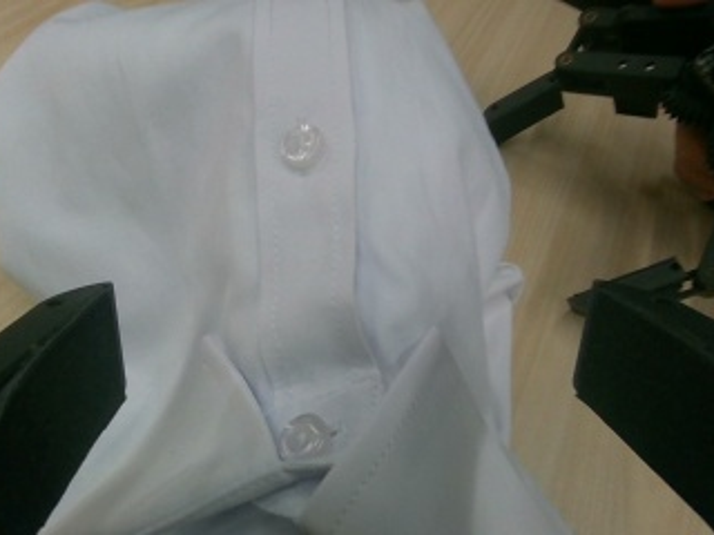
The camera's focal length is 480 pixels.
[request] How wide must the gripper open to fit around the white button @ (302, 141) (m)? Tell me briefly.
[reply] Roughly 0.011 m.
